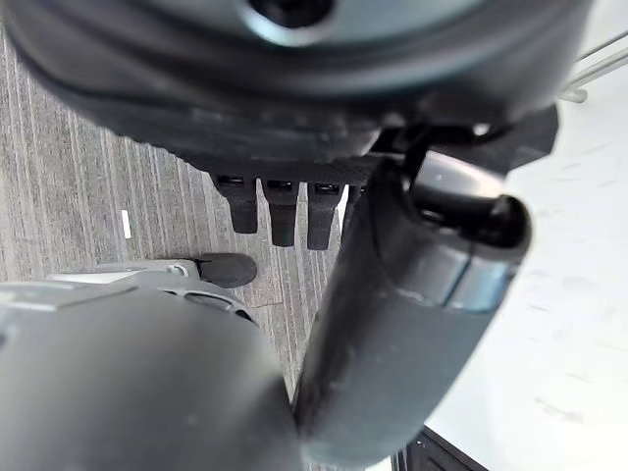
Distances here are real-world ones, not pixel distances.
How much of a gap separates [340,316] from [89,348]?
50mm

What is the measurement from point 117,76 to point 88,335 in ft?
0.166

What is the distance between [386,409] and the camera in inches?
2.58

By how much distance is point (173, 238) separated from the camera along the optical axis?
578mm

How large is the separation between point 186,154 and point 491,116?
0.073 meters

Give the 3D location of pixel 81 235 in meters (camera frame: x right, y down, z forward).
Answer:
(-0.430, -0.018, 0.521)

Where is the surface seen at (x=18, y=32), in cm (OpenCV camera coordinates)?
(-4.4, -3.0, 4.0)

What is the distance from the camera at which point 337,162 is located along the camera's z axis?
86 mm

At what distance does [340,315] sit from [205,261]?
570 millimetres

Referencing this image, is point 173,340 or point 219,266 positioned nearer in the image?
point 173,340

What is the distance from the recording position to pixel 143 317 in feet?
0.239

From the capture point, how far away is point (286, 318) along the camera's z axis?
664mm

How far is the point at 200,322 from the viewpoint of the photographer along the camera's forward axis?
0.081 m

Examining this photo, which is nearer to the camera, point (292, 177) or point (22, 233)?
point (292, 177)

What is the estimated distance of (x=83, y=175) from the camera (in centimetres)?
52.0

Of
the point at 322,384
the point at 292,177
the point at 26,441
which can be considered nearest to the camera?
the point at 26,441

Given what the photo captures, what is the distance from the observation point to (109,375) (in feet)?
0.179

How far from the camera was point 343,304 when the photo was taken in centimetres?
5.9

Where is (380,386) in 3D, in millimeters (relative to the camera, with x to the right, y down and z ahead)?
(11, 29, 62)

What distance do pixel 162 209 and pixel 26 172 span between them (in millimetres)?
208

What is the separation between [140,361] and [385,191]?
0.059 metres

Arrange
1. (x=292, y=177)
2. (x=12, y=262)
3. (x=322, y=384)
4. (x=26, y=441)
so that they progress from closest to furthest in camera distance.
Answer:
(x=26, y=441) → (x=322, y=384) → (x=292, y=177) → (x=12, y=262)

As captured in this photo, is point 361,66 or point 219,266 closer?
point 361,66
